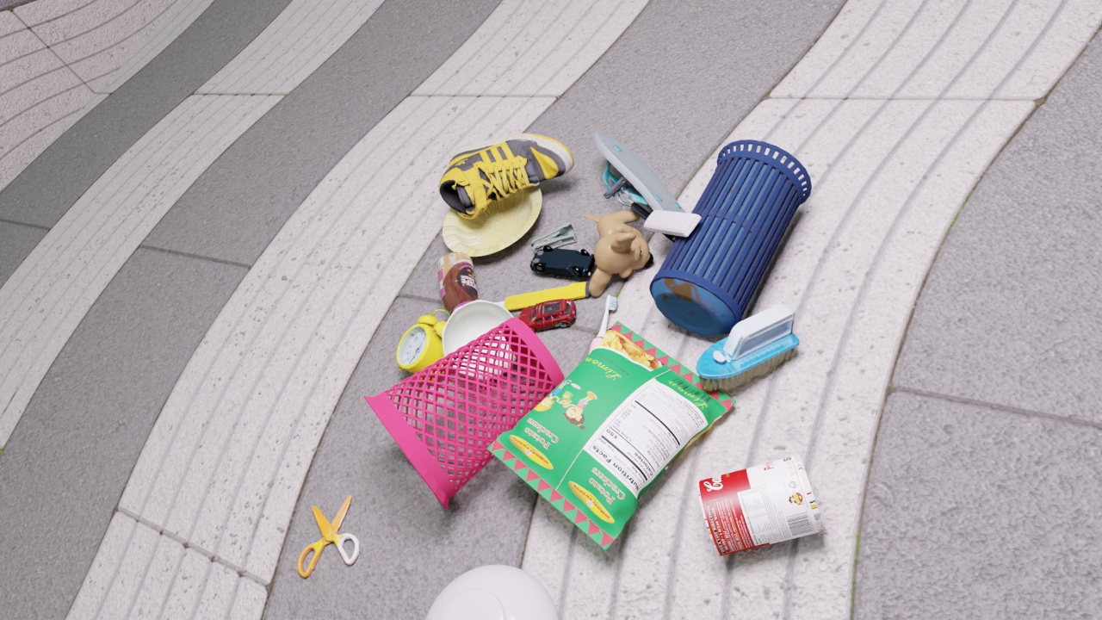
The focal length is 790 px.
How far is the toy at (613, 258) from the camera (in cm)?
118.6
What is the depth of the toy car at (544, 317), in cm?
119.3
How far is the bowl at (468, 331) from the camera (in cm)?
117.6
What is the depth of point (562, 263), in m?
1.22
